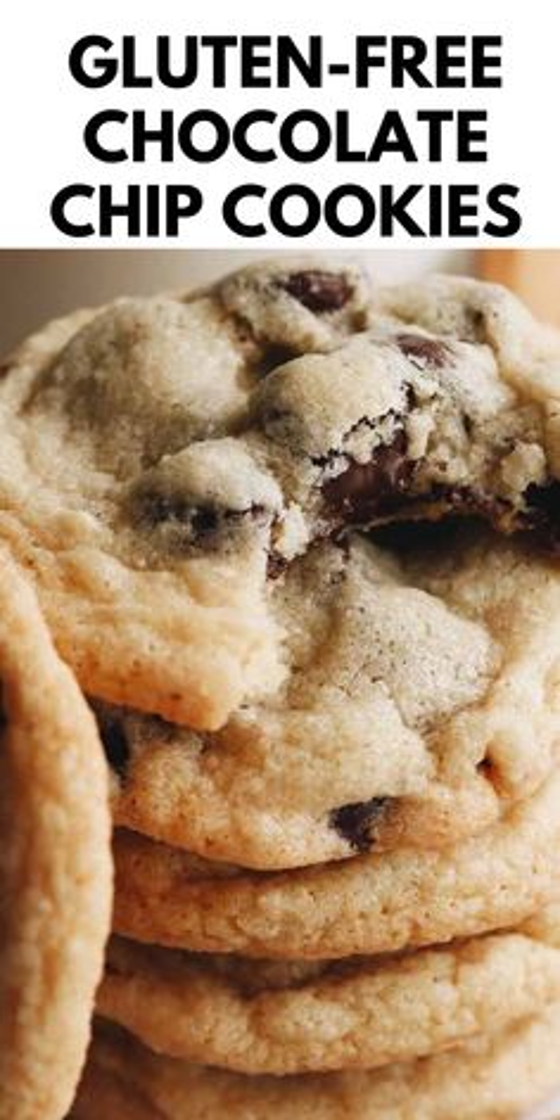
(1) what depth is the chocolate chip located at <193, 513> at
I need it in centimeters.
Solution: Estimated at 31.8 centimeters.
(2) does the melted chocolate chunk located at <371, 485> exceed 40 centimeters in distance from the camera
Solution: no
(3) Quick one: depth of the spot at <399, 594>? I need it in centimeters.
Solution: 32.3 centimeters or so.
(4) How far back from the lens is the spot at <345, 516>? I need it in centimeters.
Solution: It's roughly 32.5 centimeters from the lens.
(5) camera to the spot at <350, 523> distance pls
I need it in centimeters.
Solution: It's 32.7 centimeters away.
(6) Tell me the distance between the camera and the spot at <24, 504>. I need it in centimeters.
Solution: 32.6 centimeters or so.
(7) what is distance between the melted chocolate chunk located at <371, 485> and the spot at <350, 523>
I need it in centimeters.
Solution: About 0.6 centimeters.
